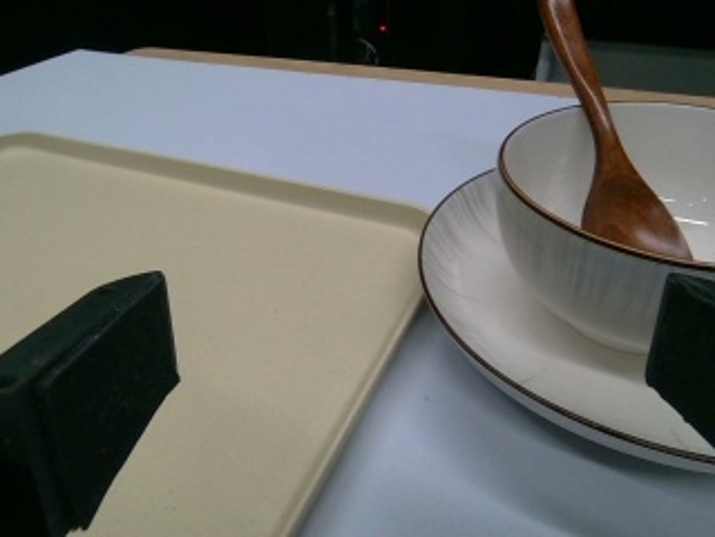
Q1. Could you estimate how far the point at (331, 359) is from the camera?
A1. I'd say 19.7 cm.

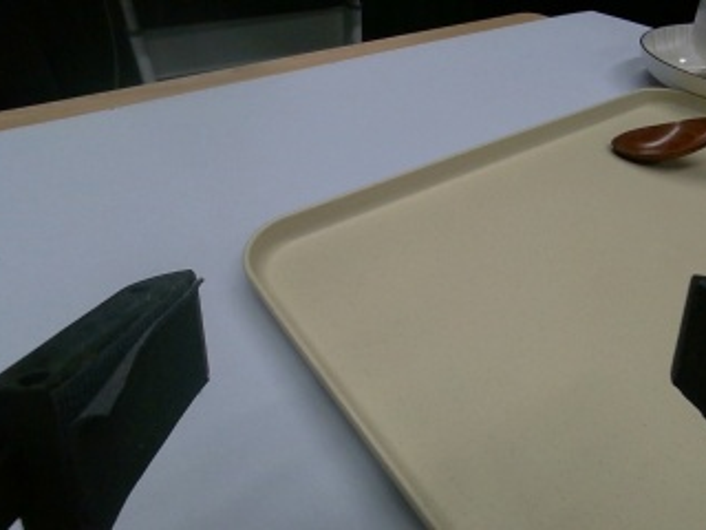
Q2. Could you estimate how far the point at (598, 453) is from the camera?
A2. I'd say 16.0 cm.

